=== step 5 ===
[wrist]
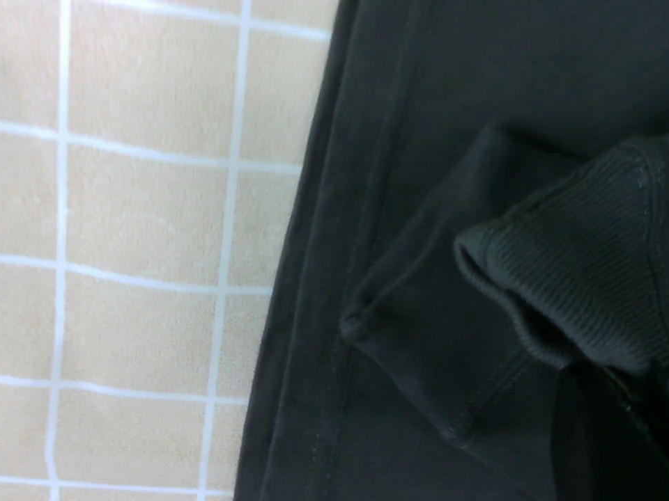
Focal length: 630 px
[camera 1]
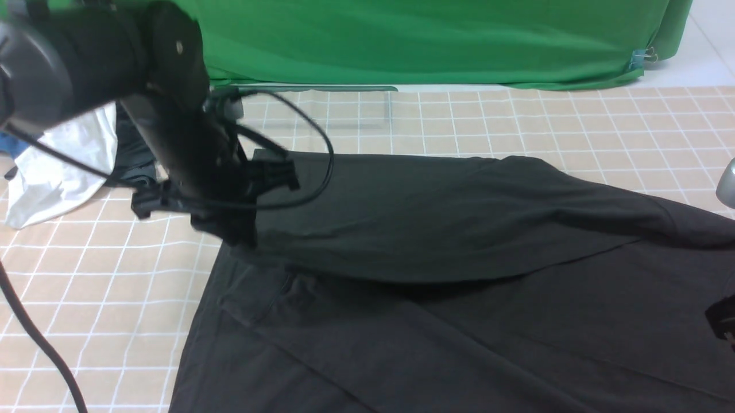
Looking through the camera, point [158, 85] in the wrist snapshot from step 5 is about 17.7 cm away.
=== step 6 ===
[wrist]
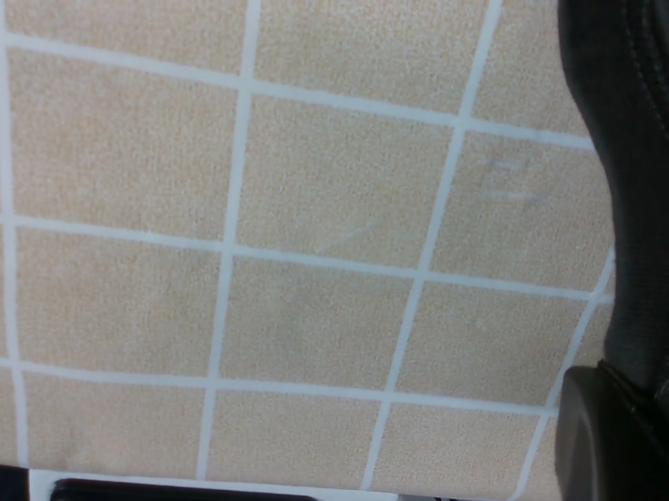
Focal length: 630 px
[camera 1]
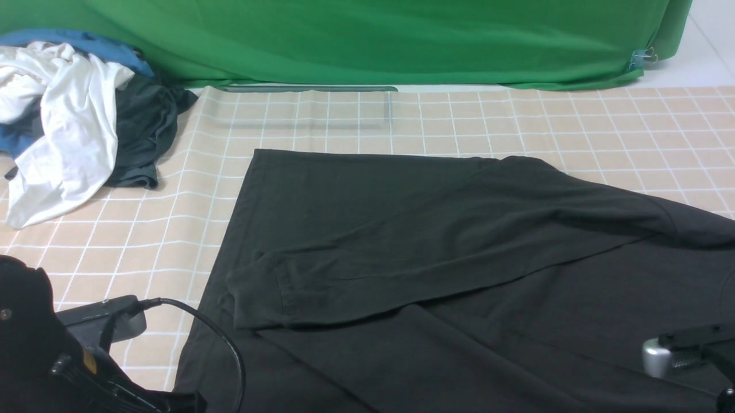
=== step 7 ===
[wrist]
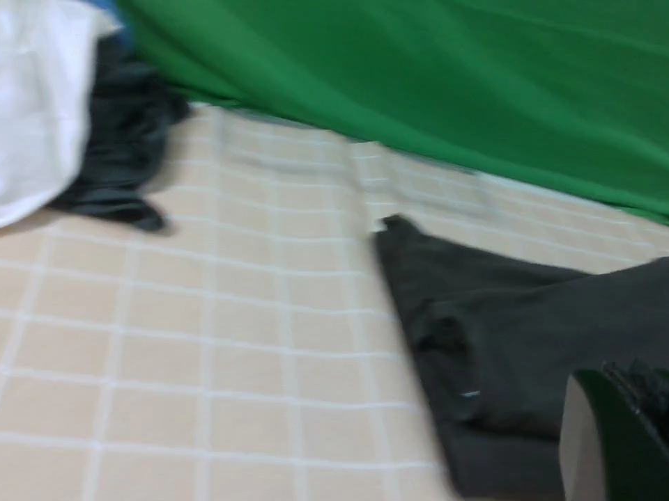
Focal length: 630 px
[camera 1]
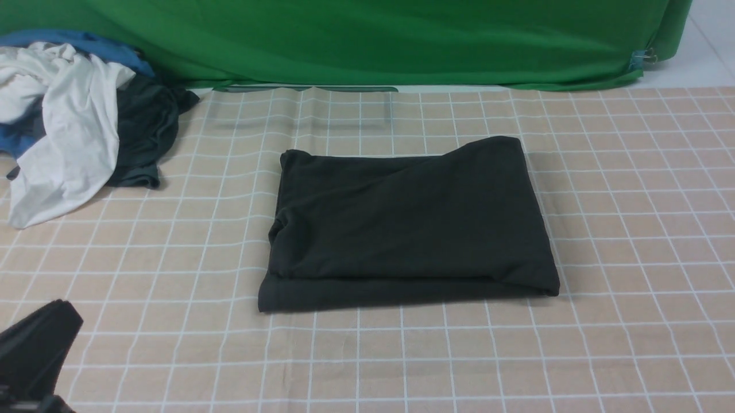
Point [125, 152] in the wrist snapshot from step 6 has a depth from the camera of 14.5 cm.
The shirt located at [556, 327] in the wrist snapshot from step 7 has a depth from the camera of 45.2 cm.
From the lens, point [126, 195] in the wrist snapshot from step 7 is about 44.0 cm away.
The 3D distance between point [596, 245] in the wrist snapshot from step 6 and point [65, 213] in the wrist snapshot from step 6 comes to 13.1 cm.
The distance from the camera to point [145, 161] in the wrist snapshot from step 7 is 49.0 cm.
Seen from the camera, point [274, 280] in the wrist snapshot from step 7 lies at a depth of 44.0 cm.
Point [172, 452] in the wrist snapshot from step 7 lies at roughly 31.0 cm from the camera.
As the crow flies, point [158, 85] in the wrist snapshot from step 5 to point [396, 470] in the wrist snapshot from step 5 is 13.6 cm.
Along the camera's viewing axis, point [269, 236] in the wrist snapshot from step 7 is 47.9 cm out.
